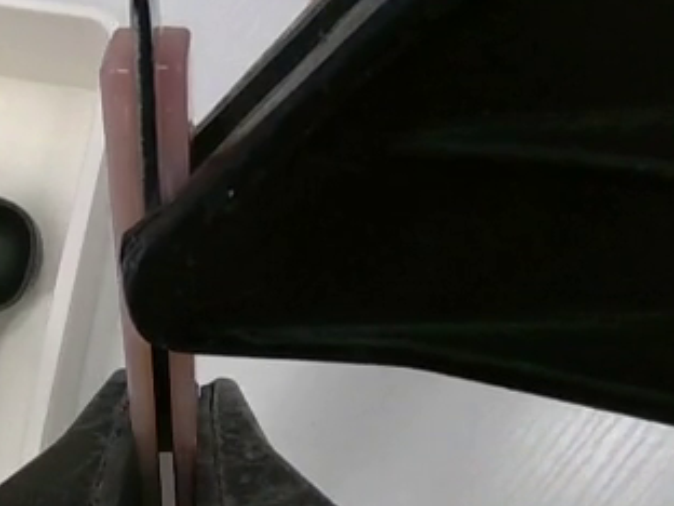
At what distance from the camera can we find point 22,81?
36.0 centimetres

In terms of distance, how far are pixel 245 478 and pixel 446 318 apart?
3.0 cm

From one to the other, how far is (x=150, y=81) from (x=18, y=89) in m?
0.306

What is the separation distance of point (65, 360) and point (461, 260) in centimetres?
25.2

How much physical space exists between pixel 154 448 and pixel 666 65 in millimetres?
73

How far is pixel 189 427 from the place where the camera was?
0.348 ft

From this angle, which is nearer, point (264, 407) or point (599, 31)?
point (599, 31)

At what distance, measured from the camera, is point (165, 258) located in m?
0.082

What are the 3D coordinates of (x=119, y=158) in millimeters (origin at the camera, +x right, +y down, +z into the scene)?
(-23, -10, 87)

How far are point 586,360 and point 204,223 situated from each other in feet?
0.120

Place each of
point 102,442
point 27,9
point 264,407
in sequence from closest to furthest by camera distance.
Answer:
point 102,442, point 27,9, point 264,407

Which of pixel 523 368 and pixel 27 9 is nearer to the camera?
pixel 523 368

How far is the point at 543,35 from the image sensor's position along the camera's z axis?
0.066 m

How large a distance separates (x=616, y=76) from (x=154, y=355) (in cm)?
5.9

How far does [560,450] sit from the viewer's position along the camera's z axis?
0.354m

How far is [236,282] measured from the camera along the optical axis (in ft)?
0.270

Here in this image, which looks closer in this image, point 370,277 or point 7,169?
point 370,277

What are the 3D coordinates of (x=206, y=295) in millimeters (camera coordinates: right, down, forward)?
(-13, 4, 84)

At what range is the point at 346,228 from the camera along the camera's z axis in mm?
78

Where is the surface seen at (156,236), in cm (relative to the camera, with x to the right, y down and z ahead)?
(-1.8, -0.2, 8.2)

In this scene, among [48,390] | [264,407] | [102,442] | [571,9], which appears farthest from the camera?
[264,407]

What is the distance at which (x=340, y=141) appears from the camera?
0.239 feet

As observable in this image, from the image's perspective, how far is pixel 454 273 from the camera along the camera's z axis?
79mm
